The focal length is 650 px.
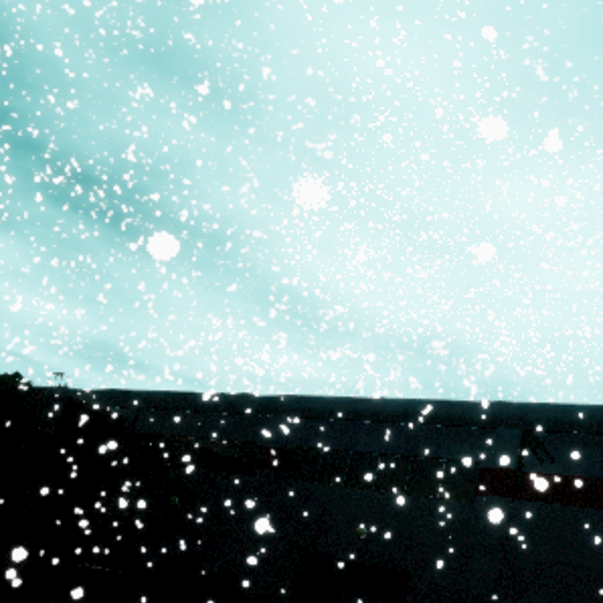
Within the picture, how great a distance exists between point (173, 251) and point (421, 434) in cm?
2216

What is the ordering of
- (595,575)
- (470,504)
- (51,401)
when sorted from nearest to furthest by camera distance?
1. (595,575)
2. (470,504)
3. (51,401)

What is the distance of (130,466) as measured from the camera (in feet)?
115

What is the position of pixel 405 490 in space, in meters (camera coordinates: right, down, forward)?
(4.07, 7.40, 24.05)

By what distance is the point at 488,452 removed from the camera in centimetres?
2238

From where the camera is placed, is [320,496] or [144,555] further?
[144,555]

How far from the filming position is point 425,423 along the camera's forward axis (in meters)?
24.5

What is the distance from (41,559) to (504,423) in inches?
653

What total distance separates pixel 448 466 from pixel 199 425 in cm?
1423

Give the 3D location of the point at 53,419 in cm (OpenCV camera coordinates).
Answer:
(-844, 444, 2508)

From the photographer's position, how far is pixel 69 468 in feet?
90.0

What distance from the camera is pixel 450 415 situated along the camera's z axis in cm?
2389

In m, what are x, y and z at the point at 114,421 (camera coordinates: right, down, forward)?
(-6.94, 4.94, 27.00)

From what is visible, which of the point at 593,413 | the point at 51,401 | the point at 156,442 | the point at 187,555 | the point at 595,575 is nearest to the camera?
the point at 595,575

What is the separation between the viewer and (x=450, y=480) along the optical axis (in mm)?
23012

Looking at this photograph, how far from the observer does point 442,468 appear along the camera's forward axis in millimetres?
23476

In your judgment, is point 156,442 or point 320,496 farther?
point 156,442

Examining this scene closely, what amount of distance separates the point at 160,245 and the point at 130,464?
33505 mm

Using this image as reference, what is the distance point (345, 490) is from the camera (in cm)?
2577

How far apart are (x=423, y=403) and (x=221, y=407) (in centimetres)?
1140

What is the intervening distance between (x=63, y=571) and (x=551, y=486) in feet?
53.8

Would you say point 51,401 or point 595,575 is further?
point 51,401

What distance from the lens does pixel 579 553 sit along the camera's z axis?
737 inches
